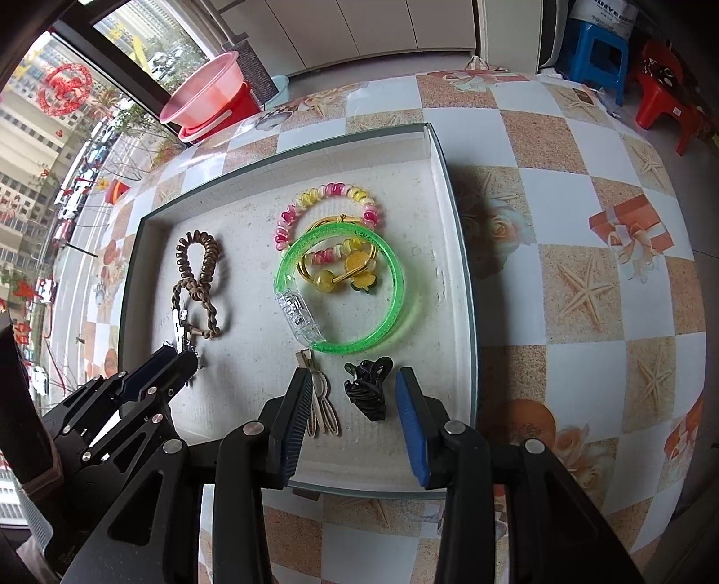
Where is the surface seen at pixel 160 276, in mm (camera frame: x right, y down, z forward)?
(-197, -31, 234)

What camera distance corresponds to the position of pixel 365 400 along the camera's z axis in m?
0.14

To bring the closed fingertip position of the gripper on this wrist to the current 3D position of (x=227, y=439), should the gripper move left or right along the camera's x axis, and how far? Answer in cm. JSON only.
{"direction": "left", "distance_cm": 3.9}

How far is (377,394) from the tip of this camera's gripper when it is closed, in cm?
1.7

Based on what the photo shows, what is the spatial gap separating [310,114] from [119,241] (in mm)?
329

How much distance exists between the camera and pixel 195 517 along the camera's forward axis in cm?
5.1

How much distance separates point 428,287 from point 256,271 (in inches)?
4.79

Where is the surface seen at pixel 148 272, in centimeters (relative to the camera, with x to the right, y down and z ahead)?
(-21.6, -3.7, 23.4)

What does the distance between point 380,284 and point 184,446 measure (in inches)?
5.24

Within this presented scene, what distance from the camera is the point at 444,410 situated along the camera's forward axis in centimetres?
9.0

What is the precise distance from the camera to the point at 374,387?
0.453 ft

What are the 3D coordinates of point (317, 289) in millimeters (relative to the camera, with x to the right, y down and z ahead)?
(-21, -11, 168)

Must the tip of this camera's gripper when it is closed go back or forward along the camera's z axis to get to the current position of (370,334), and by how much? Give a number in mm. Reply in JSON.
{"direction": "forward", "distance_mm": 31}

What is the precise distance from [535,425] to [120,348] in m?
0.34

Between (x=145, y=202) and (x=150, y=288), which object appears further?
(x=145, y=202)

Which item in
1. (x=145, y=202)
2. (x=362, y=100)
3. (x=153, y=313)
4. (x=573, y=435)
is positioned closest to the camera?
(x=573, y=435)

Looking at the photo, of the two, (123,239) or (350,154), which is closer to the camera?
(350,154)

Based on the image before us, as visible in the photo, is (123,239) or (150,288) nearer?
(150,288)

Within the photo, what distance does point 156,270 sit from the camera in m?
0.24

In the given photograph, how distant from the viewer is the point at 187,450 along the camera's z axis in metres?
0.07

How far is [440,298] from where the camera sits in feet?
0.51

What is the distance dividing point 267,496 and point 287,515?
2.1cm

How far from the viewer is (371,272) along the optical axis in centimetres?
16.4

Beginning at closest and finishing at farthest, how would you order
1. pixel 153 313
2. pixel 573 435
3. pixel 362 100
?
1. pixel 573 435
2. pixel 362 100
3. pixel 153 313

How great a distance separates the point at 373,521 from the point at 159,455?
141 mm

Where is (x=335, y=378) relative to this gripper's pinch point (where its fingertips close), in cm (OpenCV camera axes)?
(-1.1, 0.6, 3.3)

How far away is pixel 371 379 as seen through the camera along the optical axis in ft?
0.46
